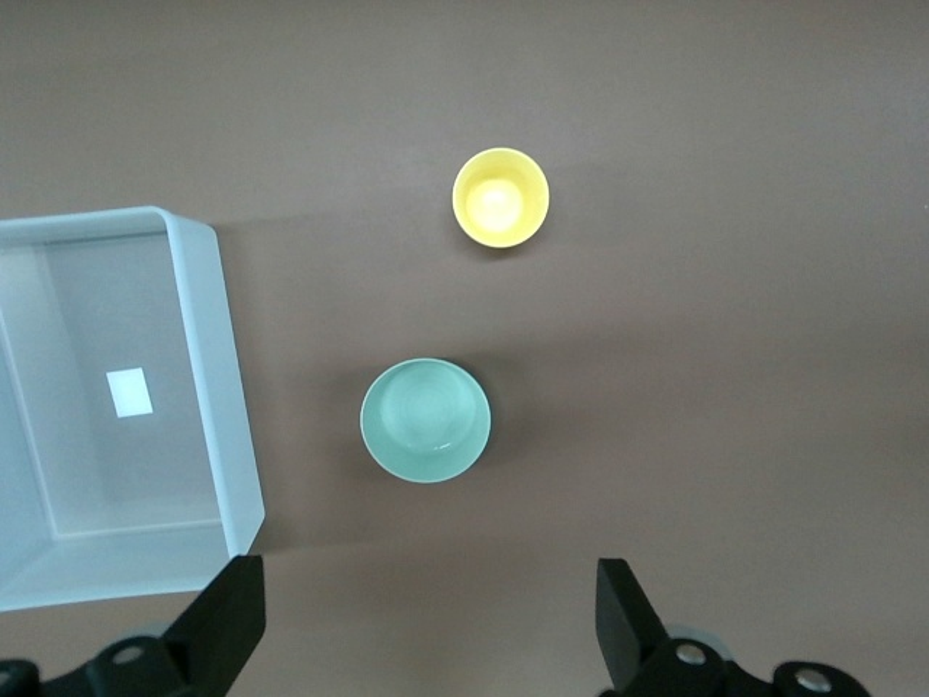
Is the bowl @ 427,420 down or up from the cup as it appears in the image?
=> down
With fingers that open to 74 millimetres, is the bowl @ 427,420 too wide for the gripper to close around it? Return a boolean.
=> true
